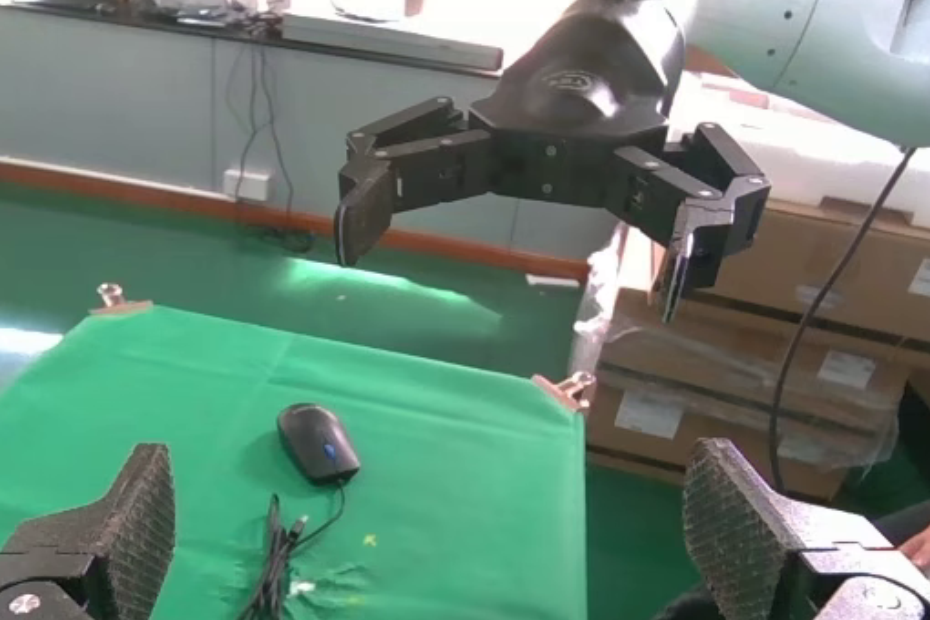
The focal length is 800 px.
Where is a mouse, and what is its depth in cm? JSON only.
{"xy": [316, 438], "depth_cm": 74.4}
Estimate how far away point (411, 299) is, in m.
2.643
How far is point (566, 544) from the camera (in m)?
0.690
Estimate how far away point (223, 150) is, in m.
2.932
